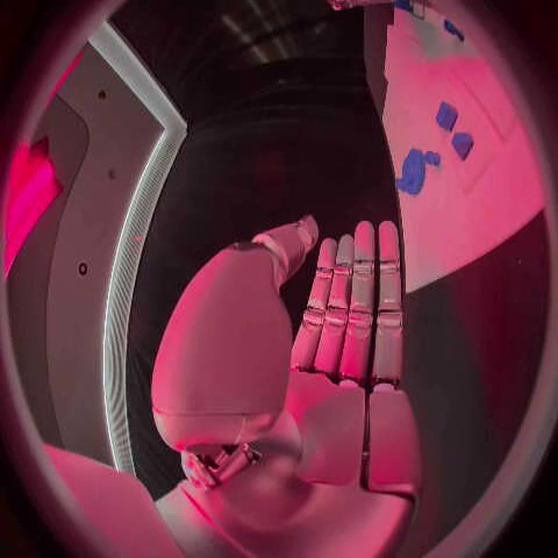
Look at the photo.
<question>In this picture, how far from the camera is the spot at pixel (192, 141)?
A) 180 cm B) 123 cm</question>
<answer>B</answer>
<question>In this picture, how far from the camera is the spot at pixel (194, 233)?
A) 22 cm B) 95 cm C) 46 cm D) 11 cm</question>
<answer>B</answer>
<question>In this picture, how far from the camera is the spot at pixel (185, 148)?
A) 125 cm B) 79 cm</question>
<answer>A</answer>
